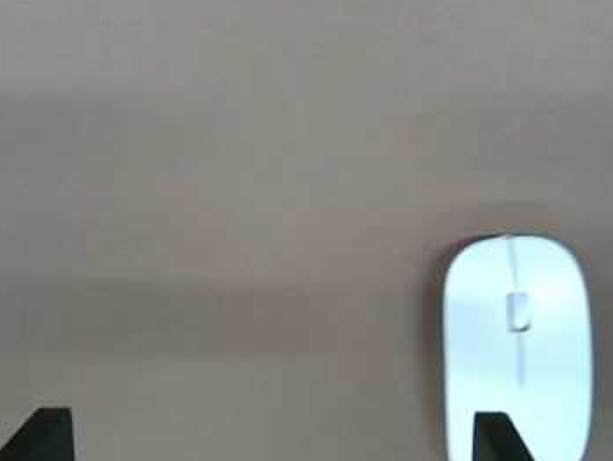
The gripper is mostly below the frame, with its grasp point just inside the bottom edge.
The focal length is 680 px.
- the white mouse depth (from camera): 26.2 centimetres
- the white mouse lateral side vs the fingertips: Right
